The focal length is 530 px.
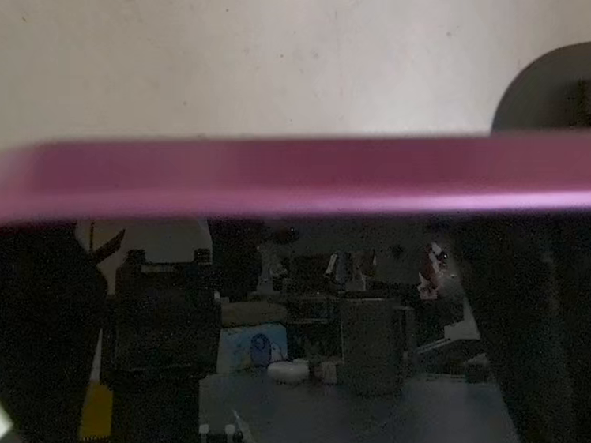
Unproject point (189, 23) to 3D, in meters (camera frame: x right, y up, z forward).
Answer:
(-0.035, 0.062, 0.170)

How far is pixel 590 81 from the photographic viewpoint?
17.1 cm

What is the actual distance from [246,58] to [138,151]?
134mm

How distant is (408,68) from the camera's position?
0.572 feet

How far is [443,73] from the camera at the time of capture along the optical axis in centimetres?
17.5

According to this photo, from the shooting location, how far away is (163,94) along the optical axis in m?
0.17

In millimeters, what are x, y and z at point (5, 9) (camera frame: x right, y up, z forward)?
(-95, 65, 168)

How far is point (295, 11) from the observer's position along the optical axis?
170mm

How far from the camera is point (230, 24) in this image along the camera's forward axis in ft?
0.56

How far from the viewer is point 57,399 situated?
67 millimetres

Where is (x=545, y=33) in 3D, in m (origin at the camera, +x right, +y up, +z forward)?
(0.086, 0.061, 0.173)

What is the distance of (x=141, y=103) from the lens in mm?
175

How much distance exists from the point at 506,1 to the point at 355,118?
6.4 centimetres

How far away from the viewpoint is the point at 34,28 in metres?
0.17
